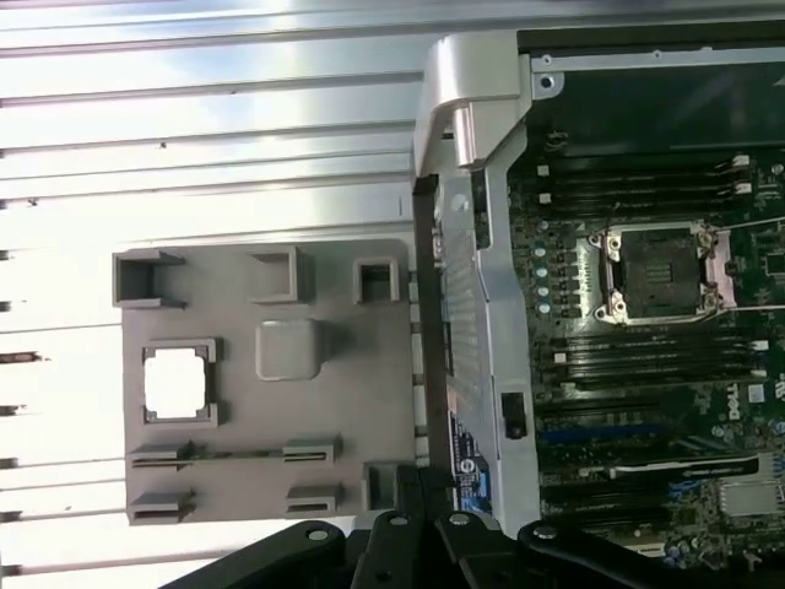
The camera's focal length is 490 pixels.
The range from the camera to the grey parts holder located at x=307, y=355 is 229 mm.
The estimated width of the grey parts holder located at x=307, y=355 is 217 mm.
